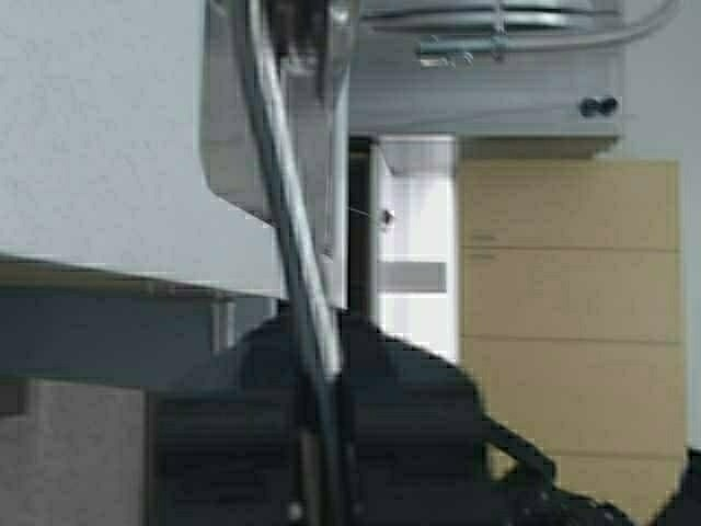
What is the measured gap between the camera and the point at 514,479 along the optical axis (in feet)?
1.36

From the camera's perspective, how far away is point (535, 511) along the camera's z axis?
0.40 m
